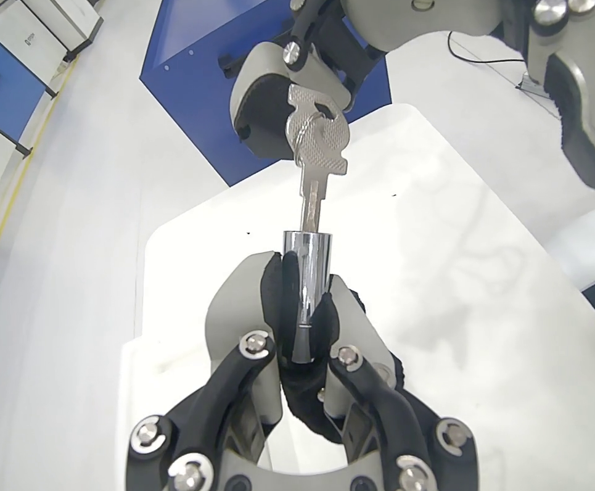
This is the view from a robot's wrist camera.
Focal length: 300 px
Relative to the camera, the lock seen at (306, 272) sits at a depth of 4.4in.
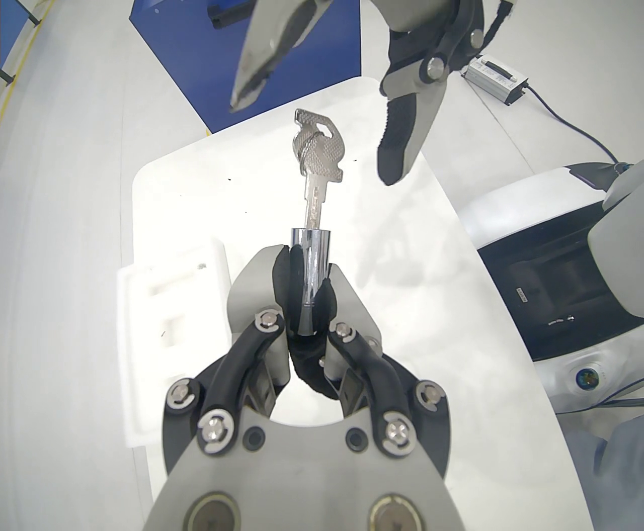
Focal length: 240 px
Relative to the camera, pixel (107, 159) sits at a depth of 59.8in.
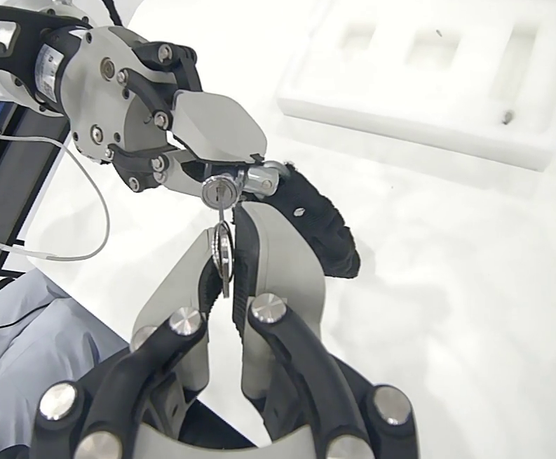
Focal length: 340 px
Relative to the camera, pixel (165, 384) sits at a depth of 3.0in.
